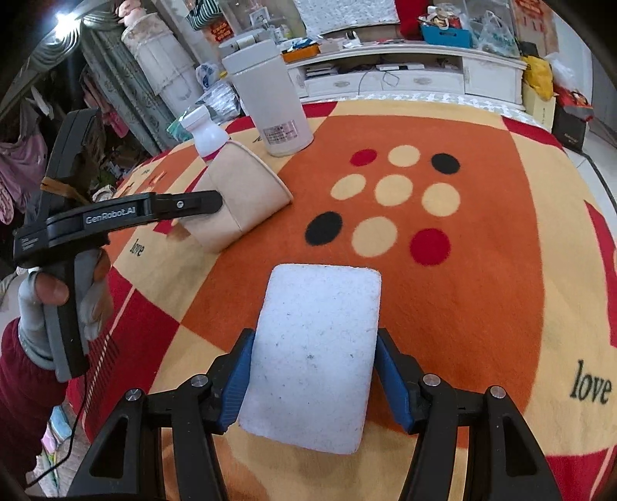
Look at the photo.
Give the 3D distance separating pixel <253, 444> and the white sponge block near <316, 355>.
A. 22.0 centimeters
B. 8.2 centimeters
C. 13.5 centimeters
B. 8.2 centimeters
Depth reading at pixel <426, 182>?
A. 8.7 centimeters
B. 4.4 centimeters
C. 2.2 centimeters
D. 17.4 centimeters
D. 17.4 centimeters
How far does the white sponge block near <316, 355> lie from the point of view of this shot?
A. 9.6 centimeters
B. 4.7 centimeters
A. 9.6 centimeters
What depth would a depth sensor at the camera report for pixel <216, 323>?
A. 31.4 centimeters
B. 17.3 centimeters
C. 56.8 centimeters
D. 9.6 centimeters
B. 17.3 centimeters
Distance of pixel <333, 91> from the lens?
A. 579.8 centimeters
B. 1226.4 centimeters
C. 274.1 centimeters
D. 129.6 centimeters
D. 129.6 centimeters
